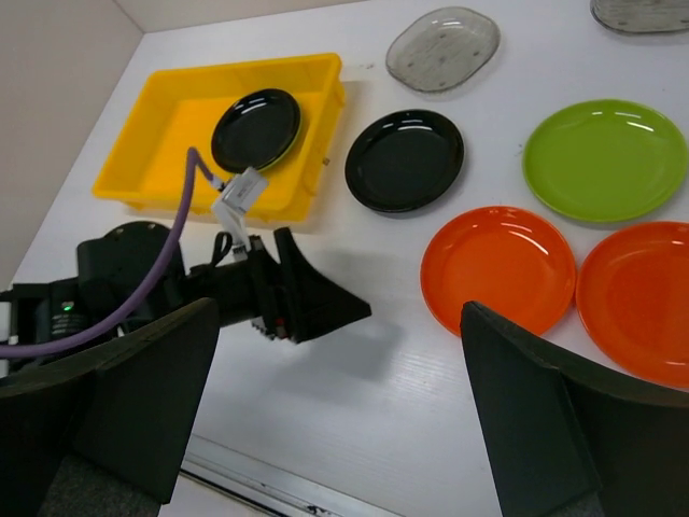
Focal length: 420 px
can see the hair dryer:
No
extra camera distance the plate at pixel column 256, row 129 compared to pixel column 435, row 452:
0.232 m
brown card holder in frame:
No
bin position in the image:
column 162, row 135
